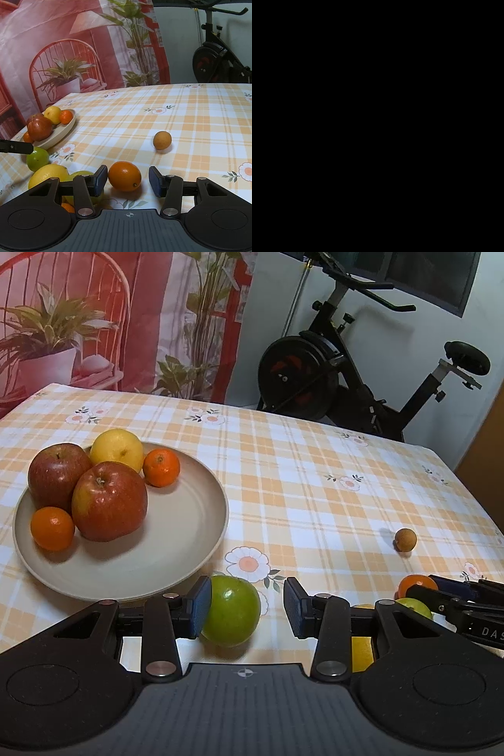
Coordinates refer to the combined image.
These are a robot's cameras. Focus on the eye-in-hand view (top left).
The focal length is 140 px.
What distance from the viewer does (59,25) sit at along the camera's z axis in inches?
23.27

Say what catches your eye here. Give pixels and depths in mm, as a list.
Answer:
- orange fruit (124,176): 132 mm

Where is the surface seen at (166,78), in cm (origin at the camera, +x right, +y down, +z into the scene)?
(30.8, -37.1, 103.7)

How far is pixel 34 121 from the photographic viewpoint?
1.045 feet

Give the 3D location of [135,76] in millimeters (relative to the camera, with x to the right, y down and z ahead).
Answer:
(66, -334, 934)

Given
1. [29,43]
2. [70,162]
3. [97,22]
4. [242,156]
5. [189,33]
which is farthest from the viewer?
[189,33]

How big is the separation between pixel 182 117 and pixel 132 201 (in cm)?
18.3

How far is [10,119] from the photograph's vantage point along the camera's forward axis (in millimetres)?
640

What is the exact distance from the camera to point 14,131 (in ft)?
2.20

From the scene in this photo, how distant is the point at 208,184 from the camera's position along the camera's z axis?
7.6 cm

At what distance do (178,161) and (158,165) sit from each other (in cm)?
2.9

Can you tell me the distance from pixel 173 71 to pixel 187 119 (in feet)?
4.56

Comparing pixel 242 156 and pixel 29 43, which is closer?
pixel 242 156

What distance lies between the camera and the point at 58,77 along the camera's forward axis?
0.71m

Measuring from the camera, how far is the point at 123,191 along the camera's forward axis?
16.4 cm

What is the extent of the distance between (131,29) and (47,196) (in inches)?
38.91

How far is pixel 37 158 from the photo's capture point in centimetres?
22.4

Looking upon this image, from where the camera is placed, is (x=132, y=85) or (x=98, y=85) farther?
(x=132, y=85)
